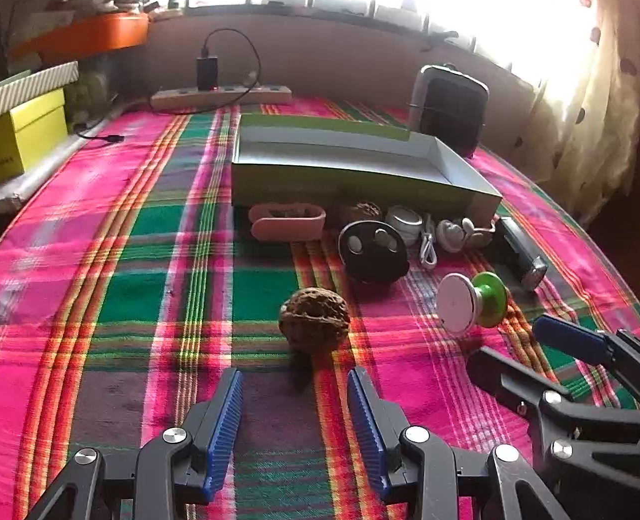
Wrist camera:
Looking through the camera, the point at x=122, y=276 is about 0.156 m away.
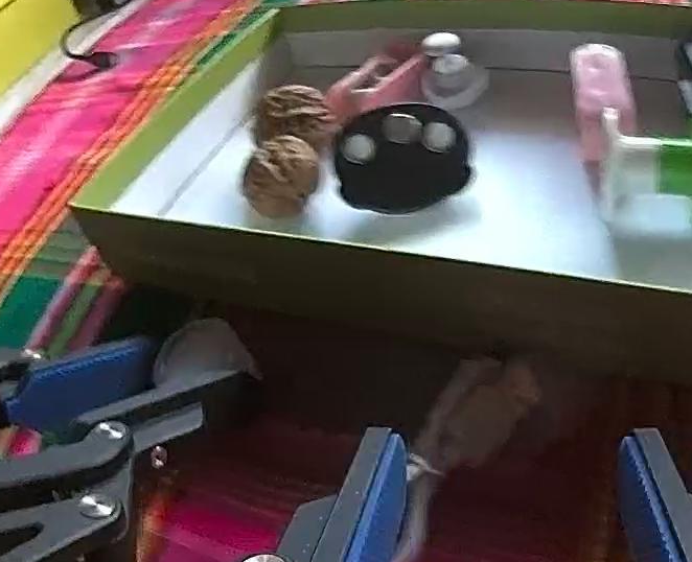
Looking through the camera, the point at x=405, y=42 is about 0.269 m away.
